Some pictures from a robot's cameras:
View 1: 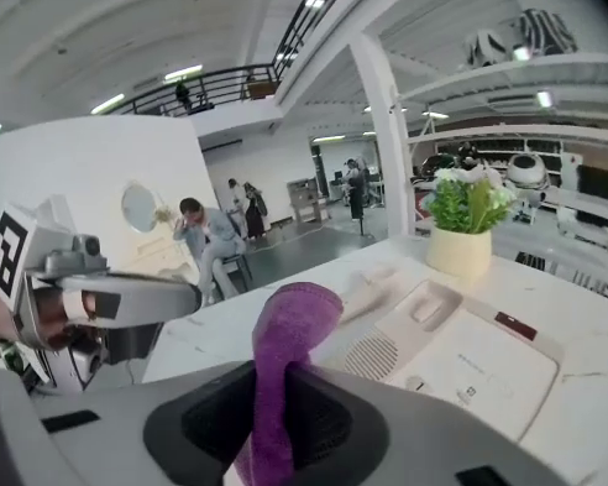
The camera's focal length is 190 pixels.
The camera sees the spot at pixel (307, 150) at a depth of 5.14 m.
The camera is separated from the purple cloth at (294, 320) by 0.10 m.
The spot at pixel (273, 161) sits 4.83 m from the camera.
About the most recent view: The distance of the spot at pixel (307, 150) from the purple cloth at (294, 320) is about 5.71 m.
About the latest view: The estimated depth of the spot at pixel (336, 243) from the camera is 3.15 m.
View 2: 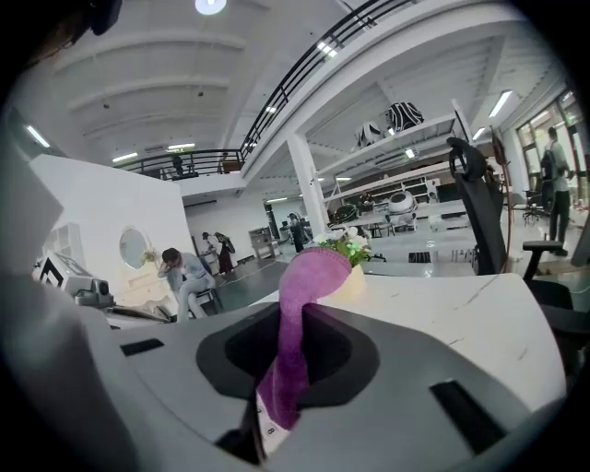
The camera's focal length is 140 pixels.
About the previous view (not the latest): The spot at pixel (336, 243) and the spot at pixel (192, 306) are 3.10 m apart.
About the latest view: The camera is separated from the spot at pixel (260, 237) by 4.95 m.
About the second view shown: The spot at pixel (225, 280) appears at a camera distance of 3.38 m.
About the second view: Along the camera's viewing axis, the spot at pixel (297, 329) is 0.08 m out.
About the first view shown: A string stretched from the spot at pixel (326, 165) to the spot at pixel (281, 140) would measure 1.48 m.
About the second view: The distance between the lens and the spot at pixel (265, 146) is 2.60 m.
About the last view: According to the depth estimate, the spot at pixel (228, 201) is 4.59 m from the camera.
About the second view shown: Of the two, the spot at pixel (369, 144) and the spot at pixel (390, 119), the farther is the spot at pixel (369, 144).
